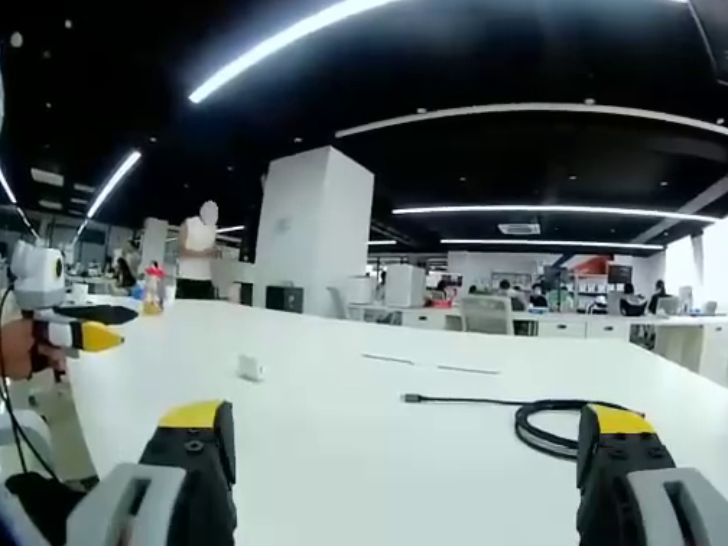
The adapter @ (250, 369) or point (220, 331): which one is nearer the camera? Reply in plain English.
I'd say the adapter @ (250, 369).
Does the camera see point (205, 155) at a greater distance than point (618, 58)?
Yes.
Which is the more faraway one, point (647, 146) or point (650, 194)? Reply in plain English.
Point (650, 194) is the more distant one.
